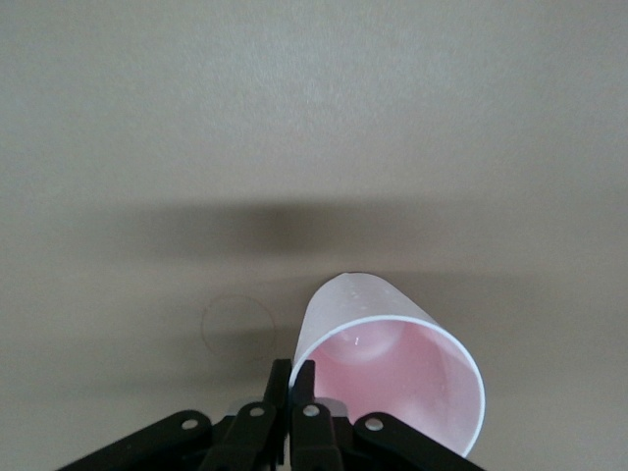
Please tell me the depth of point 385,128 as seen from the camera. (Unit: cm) About 19.4 cm
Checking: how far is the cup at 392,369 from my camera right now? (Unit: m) About 0.209 m
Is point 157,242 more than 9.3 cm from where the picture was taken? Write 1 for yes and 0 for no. 1
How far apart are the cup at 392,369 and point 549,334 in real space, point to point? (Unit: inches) About 3.9 in
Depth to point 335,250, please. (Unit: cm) About 20.9 cm
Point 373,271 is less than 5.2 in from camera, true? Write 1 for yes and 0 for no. 0
